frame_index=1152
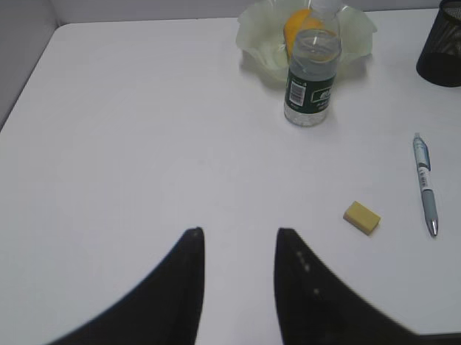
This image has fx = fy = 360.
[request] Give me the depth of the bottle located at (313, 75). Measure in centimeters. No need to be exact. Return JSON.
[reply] {"answer_cm": 42}
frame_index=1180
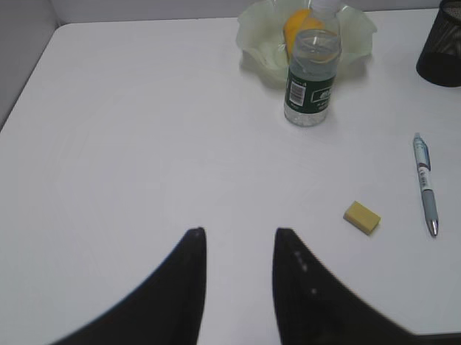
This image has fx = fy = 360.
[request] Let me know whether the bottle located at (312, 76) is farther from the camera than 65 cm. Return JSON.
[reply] {"answer": false}
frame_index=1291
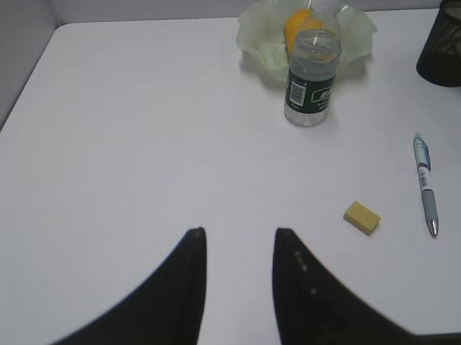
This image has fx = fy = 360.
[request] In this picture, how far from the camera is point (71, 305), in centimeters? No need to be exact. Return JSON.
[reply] {"answer_cm": 35}
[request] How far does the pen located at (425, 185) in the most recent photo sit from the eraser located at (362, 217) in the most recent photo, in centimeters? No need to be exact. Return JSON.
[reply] {"answer_cm": 9}
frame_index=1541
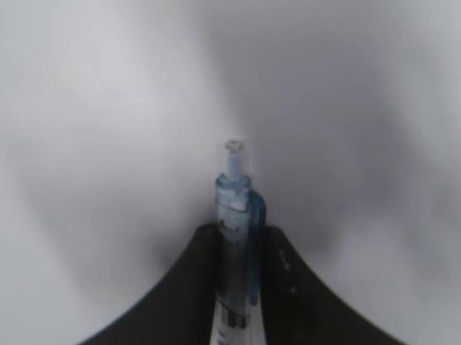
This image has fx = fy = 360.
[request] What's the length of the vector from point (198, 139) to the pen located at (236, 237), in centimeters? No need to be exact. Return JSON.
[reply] {"answer_cm": 3}
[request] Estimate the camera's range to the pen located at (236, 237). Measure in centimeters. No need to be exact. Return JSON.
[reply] {"answer_cm": 11}
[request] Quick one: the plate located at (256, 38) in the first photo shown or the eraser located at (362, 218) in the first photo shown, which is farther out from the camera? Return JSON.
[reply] {"answer": "plate"}
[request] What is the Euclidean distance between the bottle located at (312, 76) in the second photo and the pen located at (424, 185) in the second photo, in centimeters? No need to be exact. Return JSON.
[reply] {"answer_cm": 18}
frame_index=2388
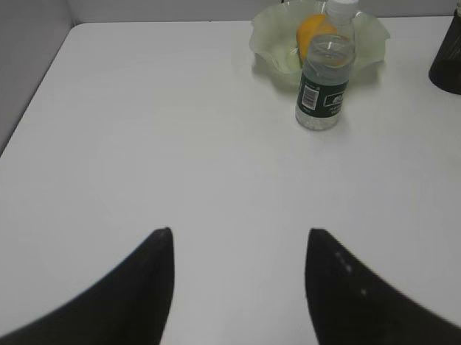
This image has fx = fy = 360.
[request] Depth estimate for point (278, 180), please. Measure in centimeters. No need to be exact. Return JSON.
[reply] {"answer_cm": 43}
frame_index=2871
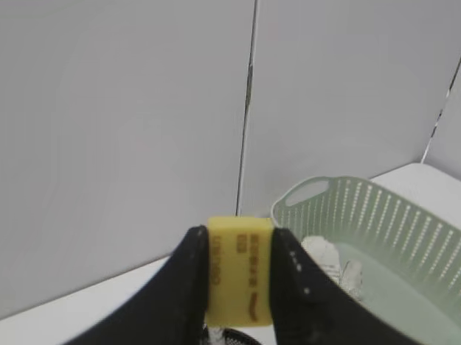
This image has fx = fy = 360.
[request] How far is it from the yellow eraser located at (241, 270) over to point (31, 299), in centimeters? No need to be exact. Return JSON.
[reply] {"answer_cm": 31}
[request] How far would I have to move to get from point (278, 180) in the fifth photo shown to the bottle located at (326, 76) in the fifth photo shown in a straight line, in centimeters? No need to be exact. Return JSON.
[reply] {"answer_cm": 13}
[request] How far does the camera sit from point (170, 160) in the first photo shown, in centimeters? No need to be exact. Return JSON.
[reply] {"answer_cm": 46}
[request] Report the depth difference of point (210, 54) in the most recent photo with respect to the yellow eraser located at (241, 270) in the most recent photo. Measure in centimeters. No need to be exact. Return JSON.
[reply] {"answer_cm": 20}
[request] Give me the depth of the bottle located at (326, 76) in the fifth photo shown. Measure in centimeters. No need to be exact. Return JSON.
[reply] {"answer_cm": 42}
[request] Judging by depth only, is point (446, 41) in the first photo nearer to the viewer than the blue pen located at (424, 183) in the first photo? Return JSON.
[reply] {"answer": false}
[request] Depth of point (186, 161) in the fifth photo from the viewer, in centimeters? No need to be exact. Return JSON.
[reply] {"answer_cm": 45}
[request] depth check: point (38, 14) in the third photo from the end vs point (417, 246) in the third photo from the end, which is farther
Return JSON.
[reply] {"answer": "point (417, 246) in the third photo from the end"}
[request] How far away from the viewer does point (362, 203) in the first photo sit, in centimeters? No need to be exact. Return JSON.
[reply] {"answer_cm": 41}
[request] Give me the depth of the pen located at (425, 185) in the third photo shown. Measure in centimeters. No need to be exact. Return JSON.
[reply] {"answer_cm": 41}
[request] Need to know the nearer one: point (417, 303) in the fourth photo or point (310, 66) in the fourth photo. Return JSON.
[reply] {"answer": "point (310, 66) in the fourth photo"}
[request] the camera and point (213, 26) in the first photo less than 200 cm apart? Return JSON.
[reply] {"answer": true}
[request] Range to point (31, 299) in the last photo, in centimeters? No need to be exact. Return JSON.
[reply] {"answer_cm": 34}
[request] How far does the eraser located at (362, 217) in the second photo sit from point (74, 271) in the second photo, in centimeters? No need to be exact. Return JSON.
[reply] {"answer_cm": 30}
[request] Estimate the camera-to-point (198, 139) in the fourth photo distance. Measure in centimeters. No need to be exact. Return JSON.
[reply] {"answer_cm": 10}
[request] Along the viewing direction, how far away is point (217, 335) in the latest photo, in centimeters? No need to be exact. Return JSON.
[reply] {"answer_cm": 23}
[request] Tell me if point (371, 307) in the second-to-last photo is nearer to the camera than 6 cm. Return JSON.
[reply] {"answer": false}
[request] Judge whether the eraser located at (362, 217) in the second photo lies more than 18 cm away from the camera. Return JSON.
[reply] {"answer": true}
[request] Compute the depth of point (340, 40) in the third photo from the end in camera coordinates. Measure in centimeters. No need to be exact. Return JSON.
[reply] {"answer_cm": 9}
